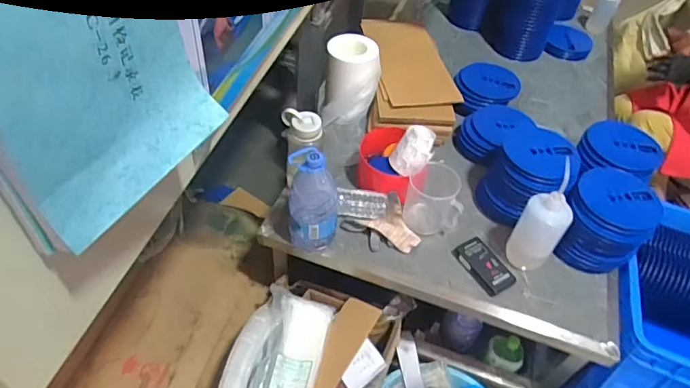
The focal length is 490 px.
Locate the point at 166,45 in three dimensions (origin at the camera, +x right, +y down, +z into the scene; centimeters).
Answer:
(-16.5, -13.8, 45.4)

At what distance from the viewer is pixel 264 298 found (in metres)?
1.254

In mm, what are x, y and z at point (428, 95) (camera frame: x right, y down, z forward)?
(221, -261, 1301)

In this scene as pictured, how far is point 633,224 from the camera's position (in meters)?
1.026

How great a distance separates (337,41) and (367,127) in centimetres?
23.4

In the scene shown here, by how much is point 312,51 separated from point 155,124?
3.641 ft

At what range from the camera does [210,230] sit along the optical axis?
1.385 metres

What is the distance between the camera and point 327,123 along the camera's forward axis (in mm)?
1340

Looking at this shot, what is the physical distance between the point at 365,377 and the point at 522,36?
1155mm

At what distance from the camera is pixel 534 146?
109.4 cm

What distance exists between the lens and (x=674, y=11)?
1.761 m

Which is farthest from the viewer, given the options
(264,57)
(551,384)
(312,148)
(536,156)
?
(551,384)

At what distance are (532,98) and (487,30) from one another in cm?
30.0

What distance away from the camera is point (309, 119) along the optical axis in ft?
3.433

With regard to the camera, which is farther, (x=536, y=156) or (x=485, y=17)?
(x=485, y=17)

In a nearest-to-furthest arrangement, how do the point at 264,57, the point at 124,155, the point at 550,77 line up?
the point at 124,155 → the point at 264,57 → the point at 550,77

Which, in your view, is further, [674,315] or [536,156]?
[674,315]

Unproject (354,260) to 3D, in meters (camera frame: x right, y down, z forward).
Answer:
(0.022, 0.148, 1.086)

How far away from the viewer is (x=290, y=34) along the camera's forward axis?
0.934 metres

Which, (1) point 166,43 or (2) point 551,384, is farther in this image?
(2) point 551,384

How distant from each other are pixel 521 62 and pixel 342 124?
0.679 metres

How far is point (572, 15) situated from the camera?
5.514ft

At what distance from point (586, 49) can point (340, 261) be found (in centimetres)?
110.6
